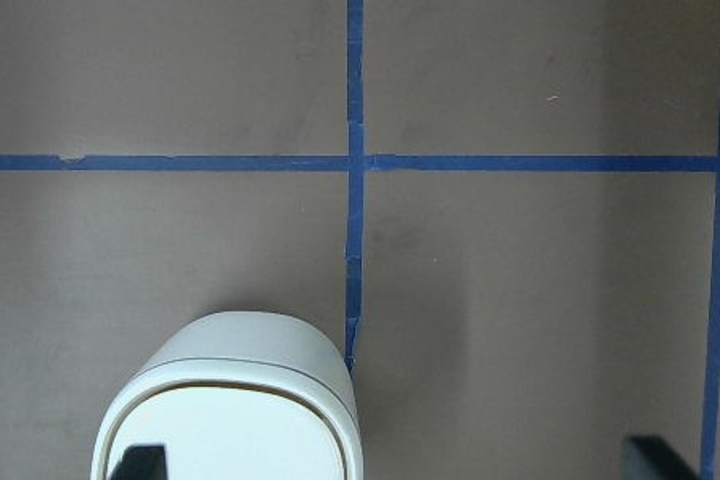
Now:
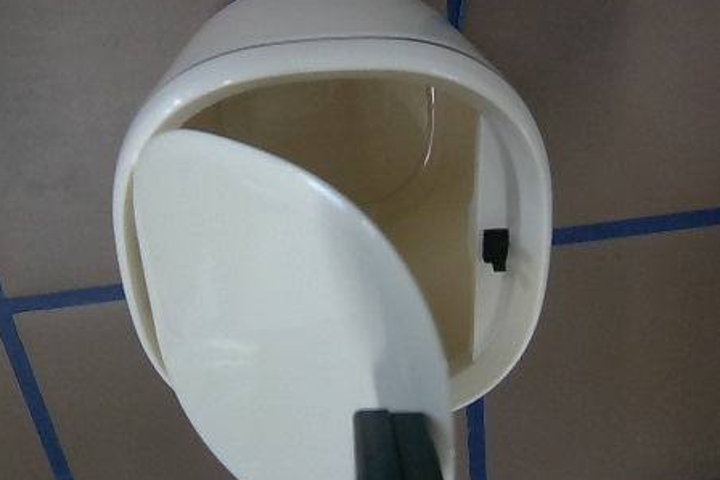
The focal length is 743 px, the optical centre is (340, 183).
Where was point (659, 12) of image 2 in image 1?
[486, 361]
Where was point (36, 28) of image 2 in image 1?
[72, 315]
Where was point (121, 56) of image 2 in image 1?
[123, 342]
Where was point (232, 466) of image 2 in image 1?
out of view
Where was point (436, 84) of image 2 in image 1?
[297, 400]
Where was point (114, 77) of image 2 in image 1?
[115, 355]
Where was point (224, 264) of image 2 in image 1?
out of view
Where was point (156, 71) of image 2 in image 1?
[144, 355]
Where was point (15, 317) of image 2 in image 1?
out of view
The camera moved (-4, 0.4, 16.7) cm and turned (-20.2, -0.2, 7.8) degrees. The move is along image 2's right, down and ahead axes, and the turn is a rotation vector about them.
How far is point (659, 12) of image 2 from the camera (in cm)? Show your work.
Same point in image 1: (486, 361)
Lens distortion: small
Corrected for the turn = (486, 361) rotated by (20.2, 0.2, -7.8) degrees = (491, 75)
Disparity in x = 491 - 659 = -168 px
Pixels from centre = 491 - 340 = 151 px
Depth = (focal length × move right - pixels from centre × move ahead) / disparity = (743 × (-4) - 151 × 16.7) / (-168) = (-2972 - 2521.7) / (-168) = -5493.7 / (-168) = 32.7 cm
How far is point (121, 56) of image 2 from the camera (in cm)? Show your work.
Same point in image 1: (123, 342)
Lens distortion: small
Corrected for the turn = (123, 342) rotated by (20.2, 0.2, -7.8) degrees = (135, 105)
Disparity in y = 105 - 56 = 49 px
Pixels from centre = 105 - 183 = -78 px
Depth = (focal length × move down - pixels from centre × move ahead) / disparity = (743 × 0.4 - (-78) × 16.7) / 49 = (297.2 - (-1302.6)) / 49 = 1599.8 / 49 = 32.6 cm
